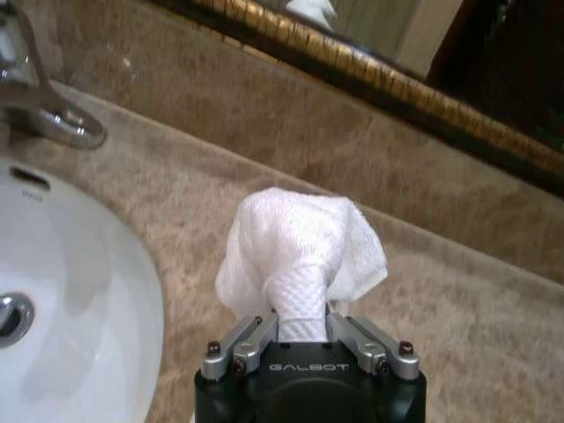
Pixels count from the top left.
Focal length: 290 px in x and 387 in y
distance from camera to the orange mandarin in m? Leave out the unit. not visible
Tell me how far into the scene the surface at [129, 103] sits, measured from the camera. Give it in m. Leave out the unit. 0.418
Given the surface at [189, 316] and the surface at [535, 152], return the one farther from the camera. surface at [535, 152]
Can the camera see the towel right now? yep
